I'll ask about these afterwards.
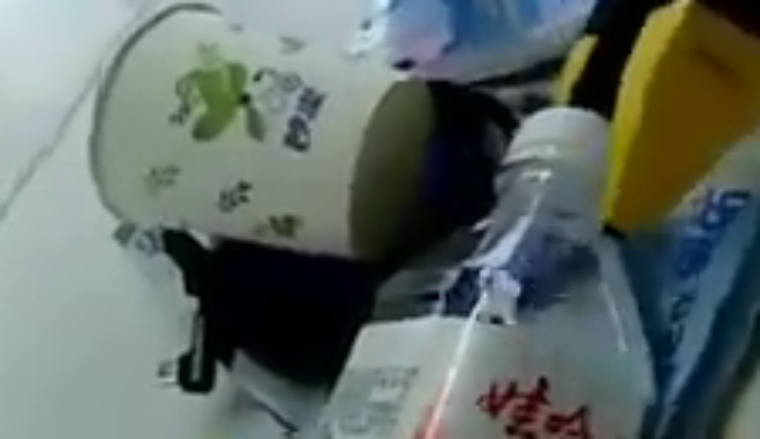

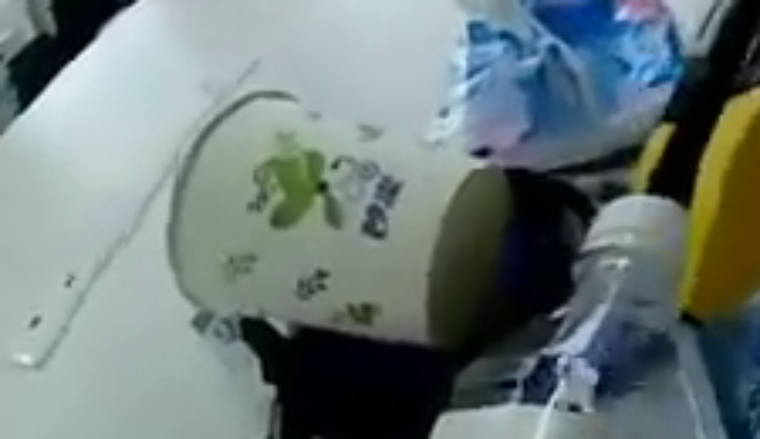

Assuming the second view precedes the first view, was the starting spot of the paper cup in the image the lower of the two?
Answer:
yes
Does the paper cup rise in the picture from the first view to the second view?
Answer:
no
